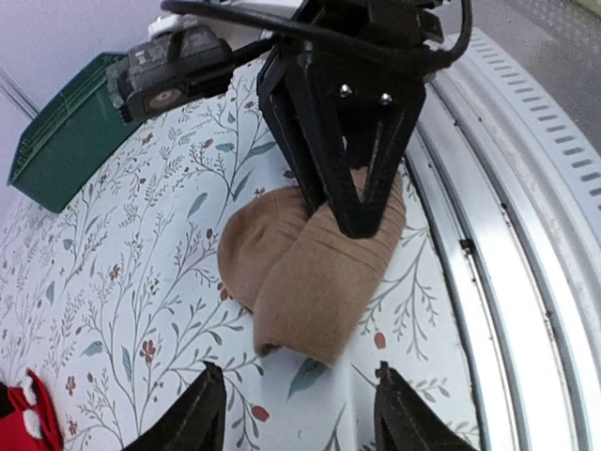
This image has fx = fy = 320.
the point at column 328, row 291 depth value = 126 mm.
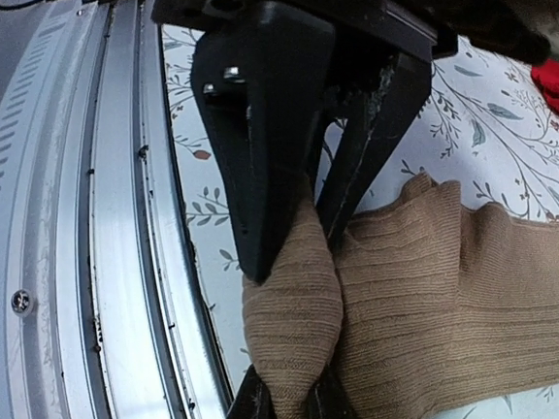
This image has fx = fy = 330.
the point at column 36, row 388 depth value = 90 mm.
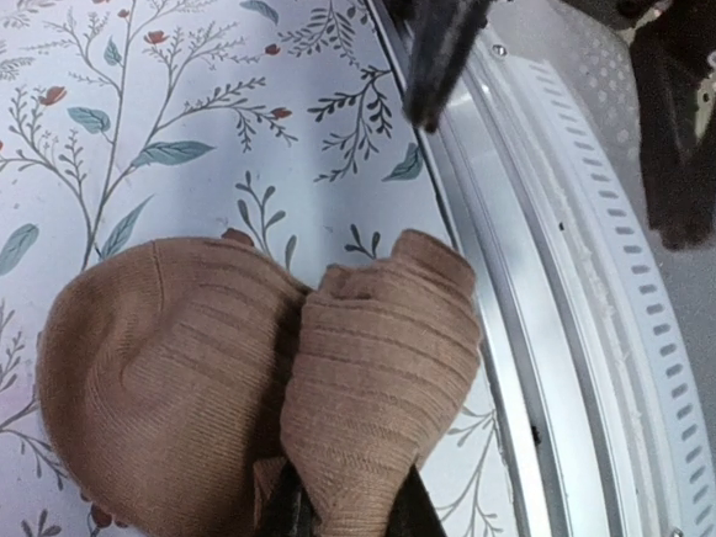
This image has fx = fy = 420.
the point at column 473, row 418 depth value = 127 mm.
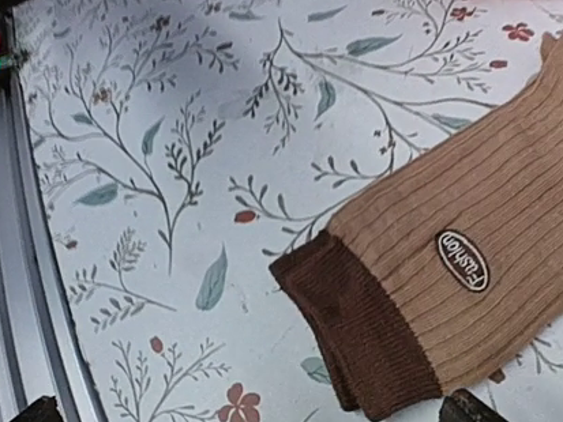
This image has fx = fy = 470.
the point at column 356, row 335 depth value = 157 mm.
